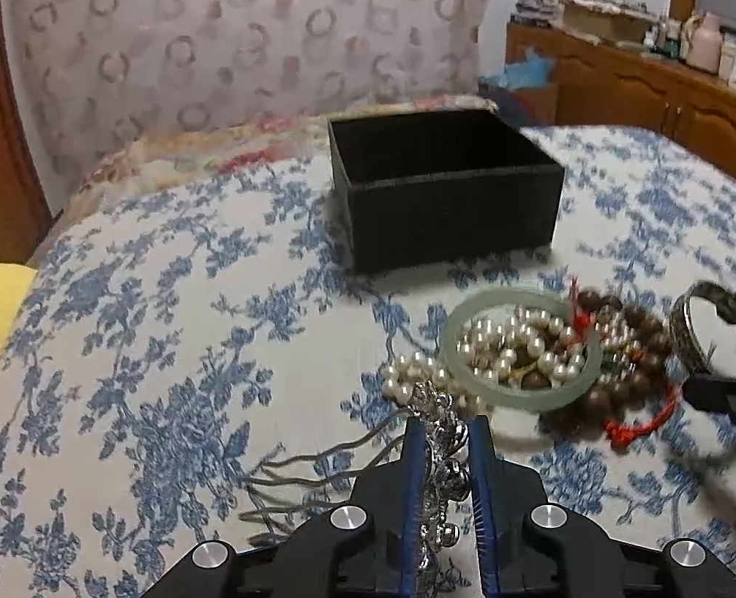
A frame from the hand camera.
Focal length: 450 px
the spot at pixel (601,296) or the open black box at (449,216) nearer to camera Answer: the spot at pixel (601,296)
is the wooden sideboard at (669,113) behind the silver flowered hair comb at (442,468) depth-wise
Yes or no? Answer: yes
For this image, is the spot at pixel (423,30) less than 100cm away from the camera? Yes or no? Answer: no
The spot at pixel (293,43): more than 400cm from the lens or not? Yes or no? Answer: no
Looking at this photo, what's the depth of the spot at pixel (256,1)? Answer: around 165.8cm
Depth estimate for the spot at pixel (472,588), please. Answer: around 12.8cm
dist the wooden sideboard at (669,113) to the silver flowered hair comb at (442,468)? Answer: around 166.9cm
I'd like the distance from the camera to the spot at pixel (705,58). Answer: around 116.1cm
